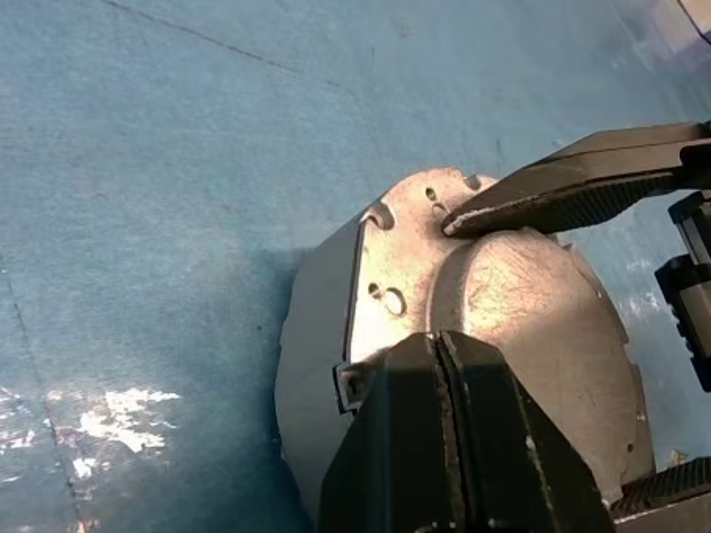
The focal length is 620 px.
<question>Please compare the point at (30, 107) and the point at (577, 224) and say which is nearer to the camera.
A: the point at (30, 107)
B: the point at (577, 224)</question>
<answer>A</answer>
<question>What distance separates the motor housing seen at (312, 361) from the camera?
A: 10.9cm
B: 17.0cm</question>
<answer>A</answer>
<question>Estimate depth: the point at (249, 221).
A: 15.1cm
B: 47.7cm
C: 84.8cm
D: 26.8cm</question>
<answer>A</answer>
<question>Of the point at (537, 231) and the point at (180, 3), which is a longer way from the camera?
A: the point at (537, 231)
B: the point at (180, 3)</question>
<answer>B</answer>
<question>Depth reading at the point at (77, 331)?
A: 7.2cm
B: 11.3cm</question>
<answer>B</answer>
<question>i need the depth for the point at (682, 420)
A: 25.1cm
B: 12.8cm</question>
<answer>A</answer>
